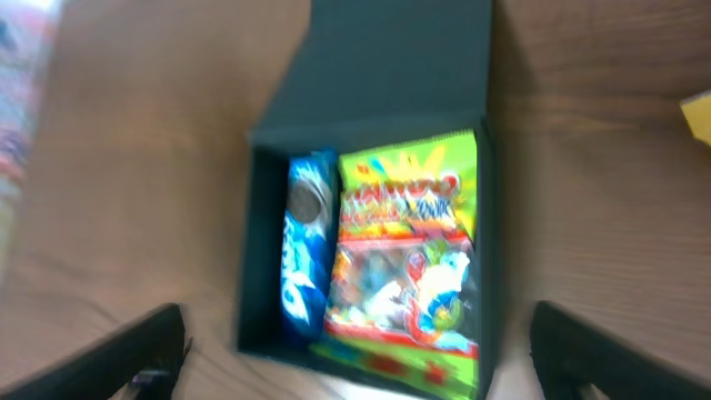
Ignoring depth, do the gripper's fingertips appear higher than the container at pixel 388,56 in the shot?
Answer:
No.
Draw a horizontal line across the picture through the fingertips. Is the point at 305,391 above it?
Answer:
No.
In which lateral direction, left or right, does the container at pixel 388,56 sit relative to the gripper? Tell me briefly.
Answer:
Should be right.
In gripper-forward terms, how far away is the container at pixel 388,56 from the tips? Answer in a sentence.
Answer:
That'd be 10.3 in.
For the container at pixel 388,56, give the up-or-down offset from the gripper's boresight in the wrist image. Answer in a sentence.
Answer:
It's 2.1 in up.
